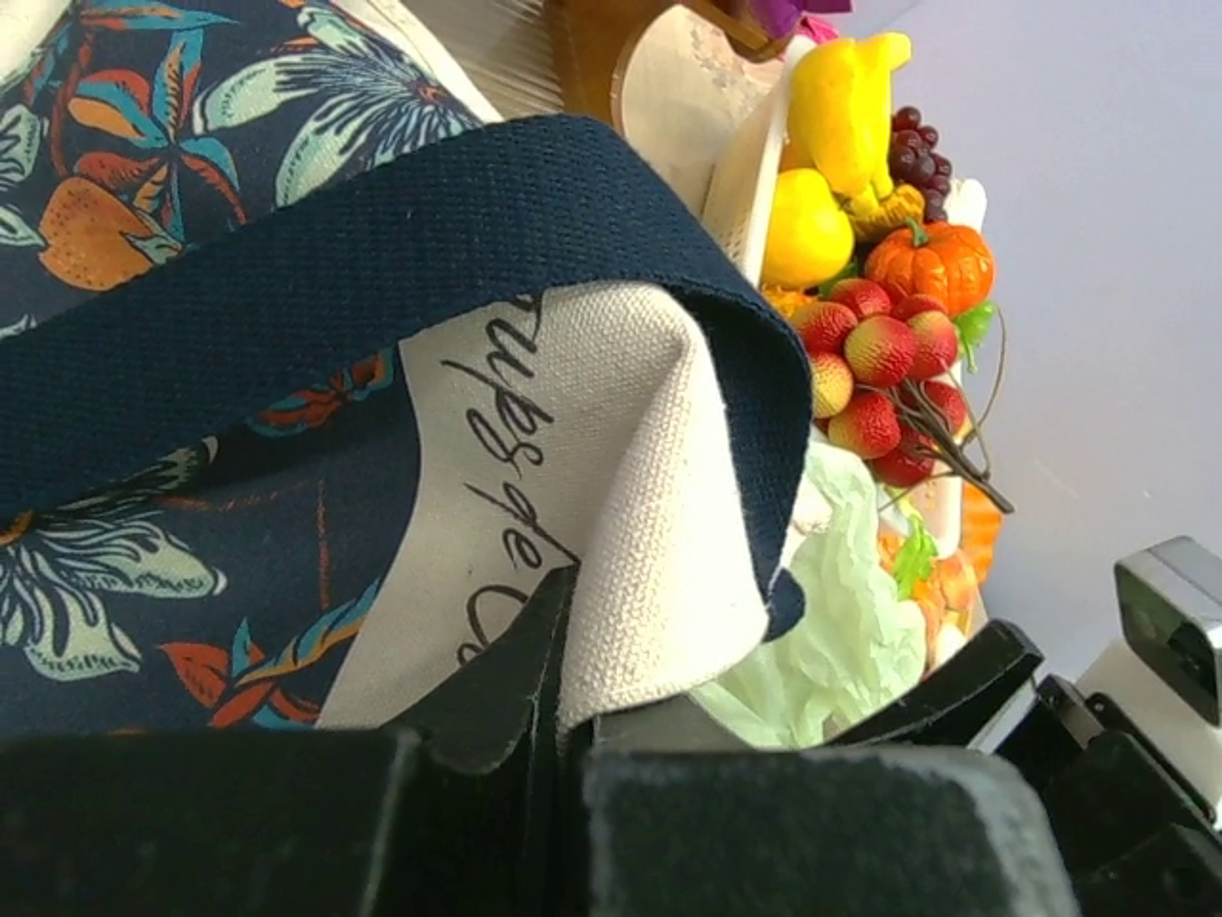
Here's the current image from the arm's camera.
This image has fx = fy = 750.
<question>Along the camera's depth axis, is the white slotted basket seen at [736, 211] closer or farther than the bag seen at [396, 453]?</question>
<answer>farther</answer>
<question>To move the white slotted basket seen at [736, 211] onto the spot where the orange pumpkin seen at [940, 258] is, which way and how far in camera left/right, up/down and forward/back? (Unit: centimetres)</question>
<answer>12.8 cm right, 3.5 cm down, 1.5 cm back</answer>
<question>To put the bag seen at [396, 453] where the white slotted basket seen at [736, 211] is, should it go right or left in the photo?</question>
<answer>right</answer>
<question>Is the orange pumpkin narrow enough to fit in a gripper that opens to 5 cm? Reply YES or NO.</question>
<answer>NO</answer>
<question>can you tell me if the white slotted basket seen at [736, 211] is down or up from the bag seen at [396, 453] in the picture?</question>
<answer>up</answer>
